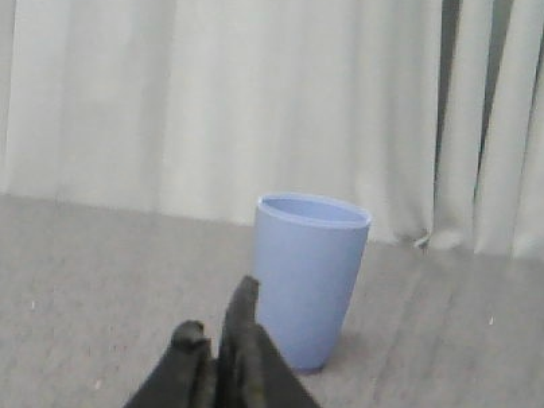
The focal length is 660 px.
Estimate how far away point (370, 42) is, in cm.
76.2
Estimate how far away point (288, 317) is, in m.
0.435
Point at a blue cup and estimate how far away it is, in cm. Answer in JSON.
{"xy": [311, 236], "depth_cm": 41.4}
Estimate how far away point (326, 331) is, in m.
0.441
